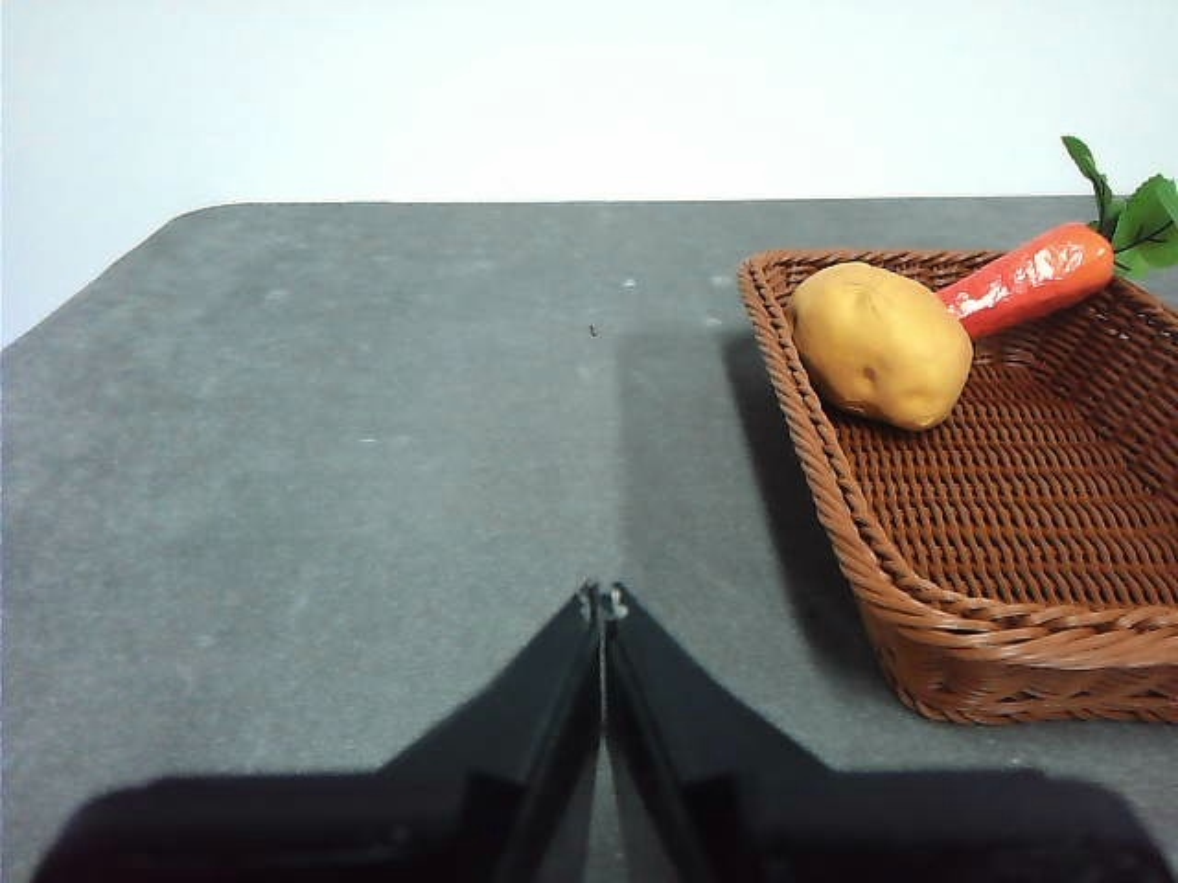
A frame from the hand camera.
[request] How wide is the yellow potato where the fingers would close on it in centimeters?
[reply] 7.9 cm.
